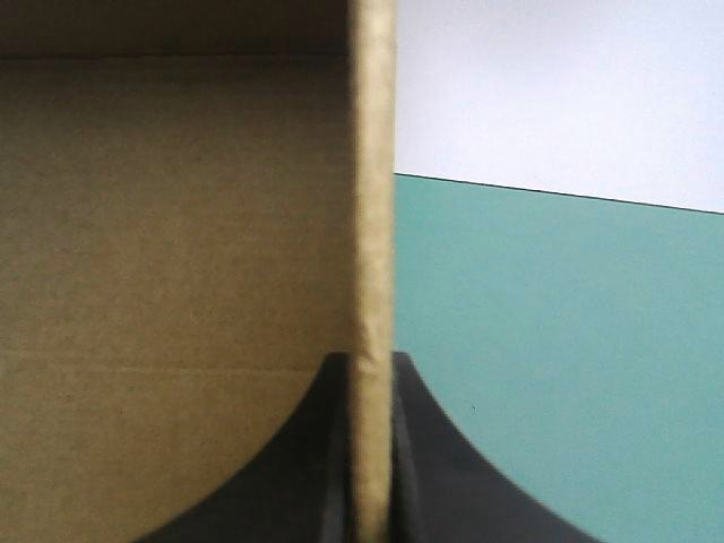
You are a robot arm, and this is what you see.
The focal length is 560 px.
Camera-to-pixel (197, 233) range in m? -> 0.172 metres.
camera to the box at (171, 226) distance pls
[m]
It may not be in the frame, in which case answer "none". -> 0.172 metres.
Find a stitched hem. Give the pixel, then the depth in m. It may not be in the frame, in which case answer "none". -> none
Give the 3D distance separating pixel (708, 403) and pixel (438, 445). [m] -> 0.422 metres.
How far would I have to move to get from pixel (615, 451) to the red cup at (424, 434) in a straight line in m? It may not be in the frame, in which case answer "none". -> none
